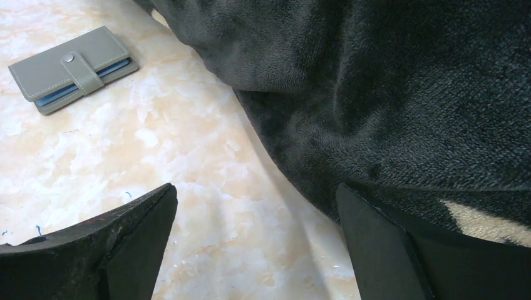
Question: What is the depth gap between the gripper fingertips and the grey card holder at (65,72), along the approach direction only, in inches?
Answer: 6.1 inches

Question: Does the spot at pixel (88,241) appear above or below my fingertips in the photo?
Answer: Below

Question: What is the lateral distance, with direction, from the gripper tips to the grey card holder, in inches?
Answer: Left by 7.7 inches

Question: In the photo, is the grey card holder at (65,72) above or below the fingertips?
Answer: Above

